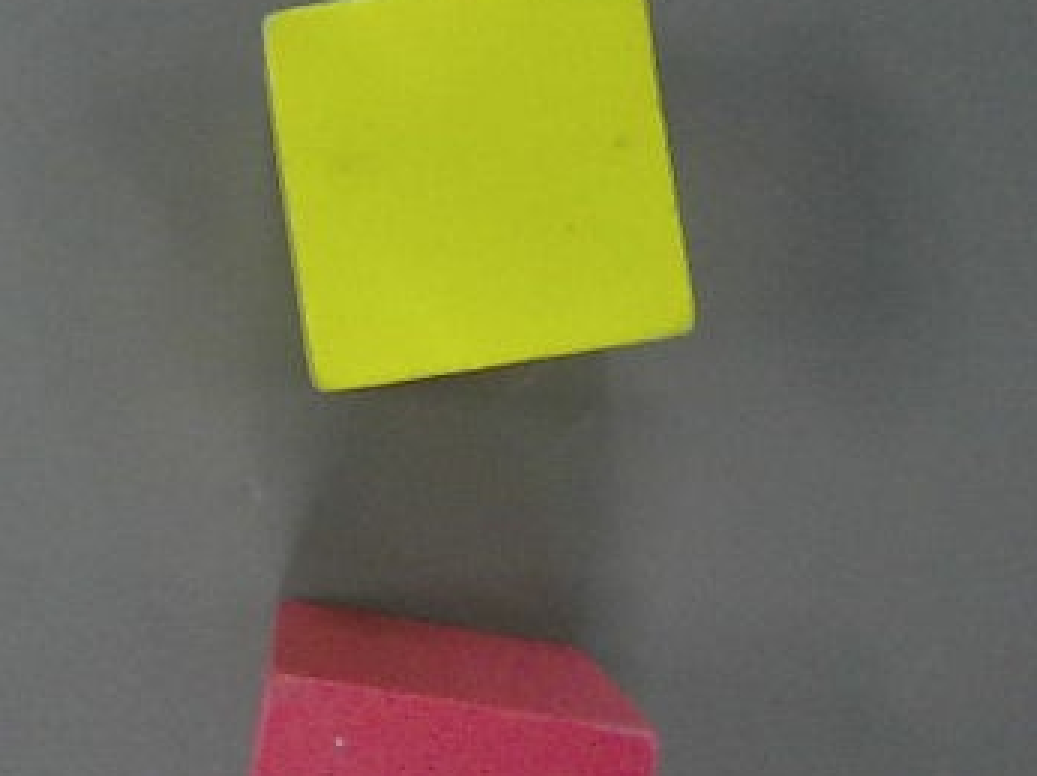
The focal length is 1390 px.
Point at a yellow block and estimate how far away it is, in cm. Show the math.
Location: (469, 127)
Endpoints: (286, 204), (668, 143)
Span in the image = √((668 - 286)² + (204 - 143)²) = 387 px
Actual span ≈ 4.9 cm
Depth = focal length × actual span / span in the image = 1390 × 4.9 / 387 = 17.6 cm
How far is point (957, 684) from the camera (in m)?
0.23
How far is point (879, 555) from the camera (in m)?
0.23
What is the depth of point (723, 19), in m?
0.23
